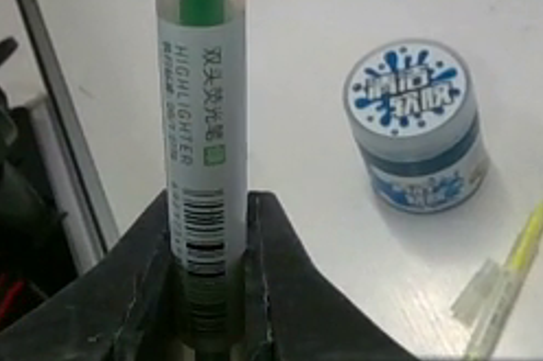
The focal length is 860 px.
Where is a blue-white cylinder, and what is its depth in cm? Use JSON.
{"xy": [410, 95], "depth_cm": 41.8}
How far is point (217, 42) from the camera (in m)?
0.096
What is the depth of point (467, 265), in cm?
43.0
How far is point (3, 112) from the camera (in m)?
0.439
